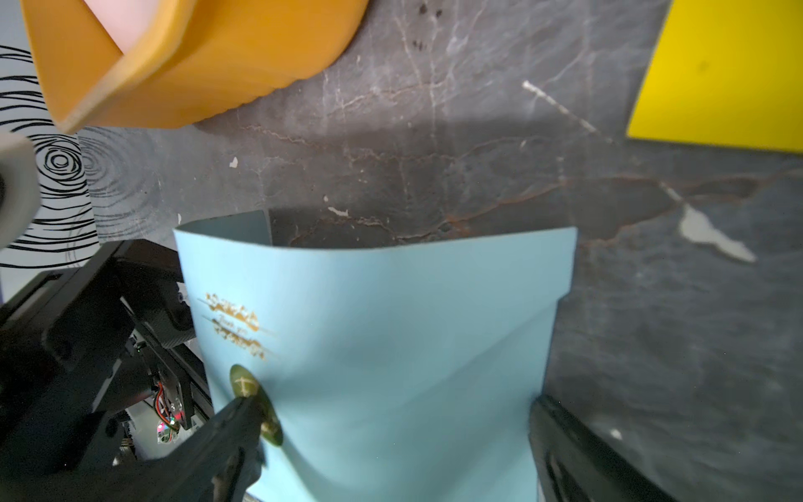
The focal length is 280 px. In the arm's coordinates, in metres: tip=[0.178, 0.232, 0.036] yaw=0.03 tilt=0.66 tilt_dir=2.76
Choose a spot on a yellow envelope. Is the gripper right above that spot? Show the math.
Yellow envelope: at (723, 82)
Where the gripper would land: (437, 365)
Gap right in the picture ≈ 0.067 m
Gap up in the picture ≈ 0.090 m
Picture right, in the arm's axes = (cos(yaw), sin(yaw)) = (cos(0.03), sin(0.03)) = (1.000, 0.030)
Picture up, in the arm's axes = (-sin(yaw), cos(yaw)) = (-0.030, 1.000)
Move = gap right × picture right + gap up × picture up = 0.067 × (1.000, 0.030) + 0.090 × (-0.030, 1.000) = (0.064, 0.092) m
New position = tip + move = (0.178, 0.232) + (0.064, 0.092) = (0.242, 0.324) m
Distance to move = √(0.064² + 0.092²) = 0.112 m
Lined up (within 0.02 m)? 0.112 ≥ 0.02, so no
